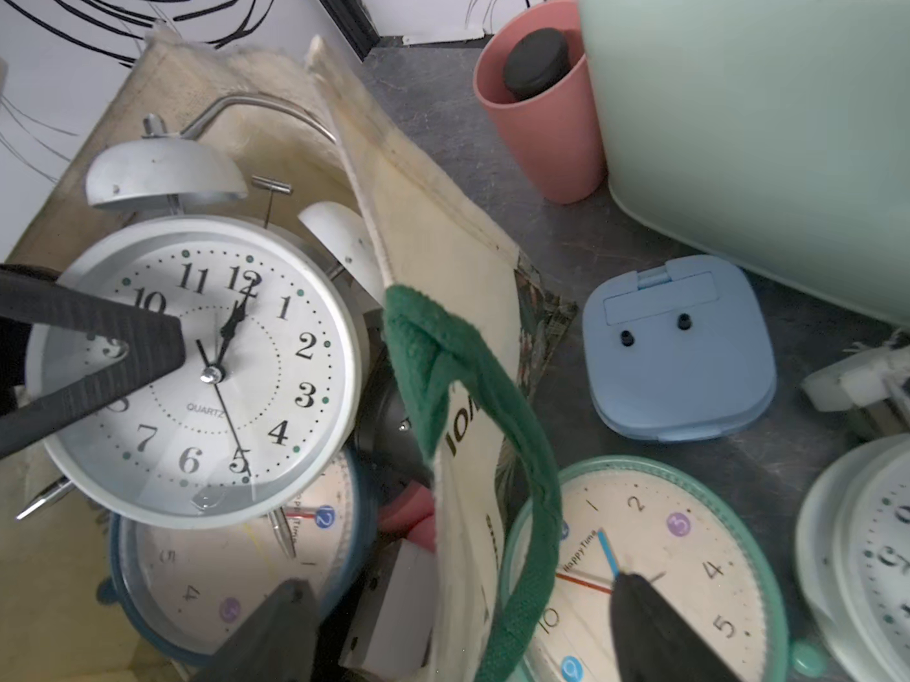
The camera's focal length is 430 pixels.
Input: Give the sideways, vertical and forward/back distances from the fingertips to the pink cup.
A: left by 4.9 centimeters, down by 8.3 centimeters, forward by 23.2 centimeters
B: right by 4.9 centimeters, up by 8.3 centimeters, forward by 23.2 centimeters
C: left by 4.9 centimeters, up by 8.3 centimeters, forward by 23.2 centimeters
D: right by 4.9 centimeters, down by 8.3 centimeters, forward by 23.2 centimeters
Output: B
Input: How far do the fingertips need to slide left or right to match up with the white clock at (213, 444)?
A: left by 9.3 centimeters
B: right by 9.3 centimeters
Output: A
Input: Moving forward 5 centimeters along where it's aimed, does the hand stay short of the white clock at (213, 444)?
A: Yes
B: No
Output: A
